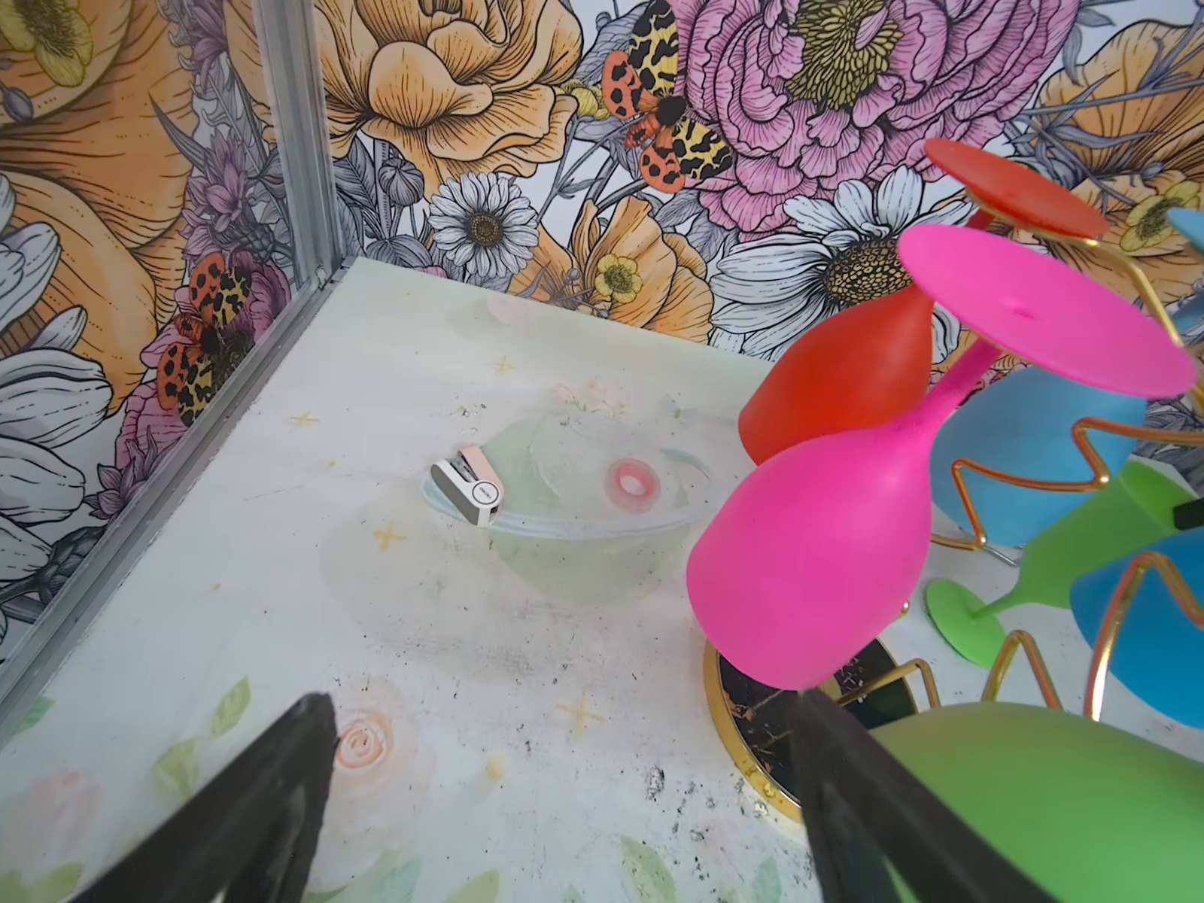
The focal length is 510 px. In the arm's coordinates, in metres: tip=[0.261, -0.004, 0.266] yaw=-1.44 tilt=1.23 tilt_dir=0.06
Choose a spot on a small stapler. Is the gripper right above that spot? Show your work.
Small stapler: pixel (465, 478)
Spot straight below the gripper: (468, 875)
Error right in the picture ≈ -0.032 m
Error up in the picture ≈ 0.231 m
Picture right, in the arm's axes = (cos(yaw), sin(yaw)) = (cos(-1.44), sin(-1.44)) = (0.130, -0.991)
Picture up, in the arm's axes = (-sin(yaw), cos(yaw)) = (0.991, 0.130)
Move = error right × picture right + error up × picture up = -0.032 × (0.130, -0.991) + 0.231 × (0.991, 0.130) = (0.225, 0.062) m
Target = tip + move = (0.261, -0.004) + (0.225, 0.062) = (0.486, 0.058) m
Distance to move = √(0.225² + 0.062²) = 0.233 m
Lined up (within 0.02 m)? 0.233 ≥ 0.02, so no
